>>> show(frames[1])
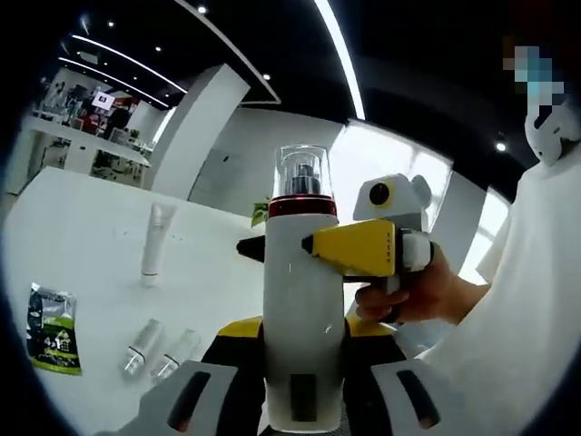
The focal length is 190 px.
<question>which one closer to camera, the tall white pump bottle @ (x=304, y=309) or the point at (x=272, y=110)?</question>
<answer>The tall white pump bottle @ (x=304, y=309).</answer>
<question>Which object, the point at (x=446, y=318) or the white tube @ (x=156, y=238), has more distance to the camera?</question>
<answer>The white tube @ (x=156, y=238).</answer>
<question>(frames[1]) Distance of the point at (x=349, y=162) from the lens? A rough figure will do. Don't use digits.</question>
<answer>Two thousand five hundred nine millimetres.</answer>
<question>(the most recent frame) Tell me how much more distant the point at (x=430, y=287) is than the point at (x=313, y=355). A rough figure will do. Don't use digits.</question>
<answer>Seventy-one millimetres.</answer>
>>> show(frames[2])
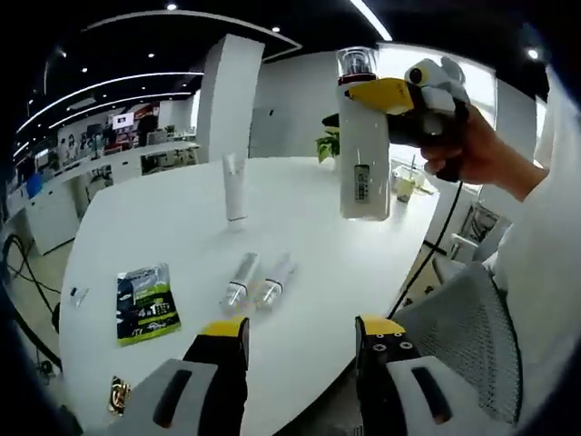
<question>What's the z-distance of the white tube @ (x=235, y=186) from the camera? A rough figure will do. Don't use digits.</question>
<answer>Three hundred seventy-seven millimetres.</answer>
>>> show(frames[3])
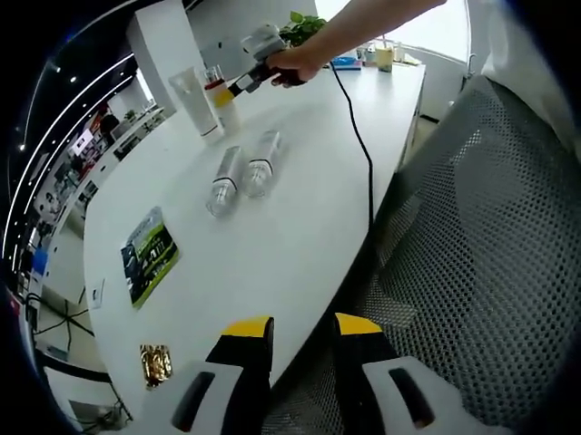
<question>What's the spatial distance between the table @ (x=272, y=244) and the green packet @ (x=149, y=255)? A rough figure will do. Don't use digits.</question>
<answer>One hundred ninety-two millimetres.</answer>
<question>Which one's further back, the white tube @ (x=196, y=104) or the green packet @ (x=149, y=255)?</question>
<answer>The white tube.</answer>
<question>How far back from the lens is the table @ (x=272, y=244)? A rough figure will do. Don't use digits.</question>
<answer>One hundred eighty-nine millimetres.</answer>
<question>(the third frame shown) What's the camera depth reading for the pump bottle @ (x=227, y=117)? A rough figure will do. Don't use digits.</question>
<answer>Three hundred eighteen millimetres.</answer>
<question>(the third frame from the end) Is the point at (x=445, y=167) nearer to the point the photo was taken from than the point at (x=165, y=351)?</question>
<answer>No.</answer>
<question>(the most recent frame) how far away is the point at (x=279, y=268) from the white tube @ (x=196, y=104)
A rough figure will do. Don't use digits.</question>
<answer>Three hundred thirty-two millimetres.</answer>
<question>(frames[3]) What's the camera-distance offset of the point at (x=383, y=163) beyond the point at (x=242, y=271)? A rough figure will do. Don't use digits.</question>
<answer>Forty-eight millimetres.</answer>
